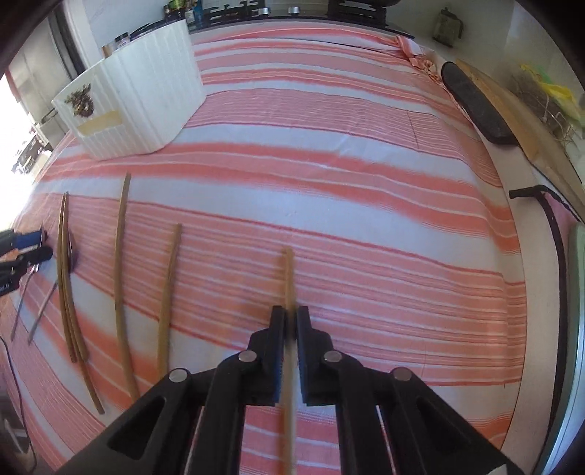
Operator: Please tell me the depth of pixel column 448, row 138 as seen from the camera. No need to be exact.
Robot: Approx. 172 mm.
Operator: I want to know how far pixel column 257, row 174 is from the camera. No need to be exact.
Robot: Approx. 164 mm.
Operator: Let me know the depth of pixel column 282, row 133. No need to be exact.
Robot: Approx. 182 mm.
Operator: Tell me the distance from the viewpoint to pixel column 382, row 163. No need to be exact.
Robot: Approx. 163 mm.
Operator: Tell me which of pixel column 128, row 360 and pixel column 98, row 281 is more distant from the lens.
Robot: Pixel column 98, row 281.
Operator: If I'm looking through this camera, how far away is pixel column 208, row 291? No need to be exact.
Robot: Approx. 131 mm.
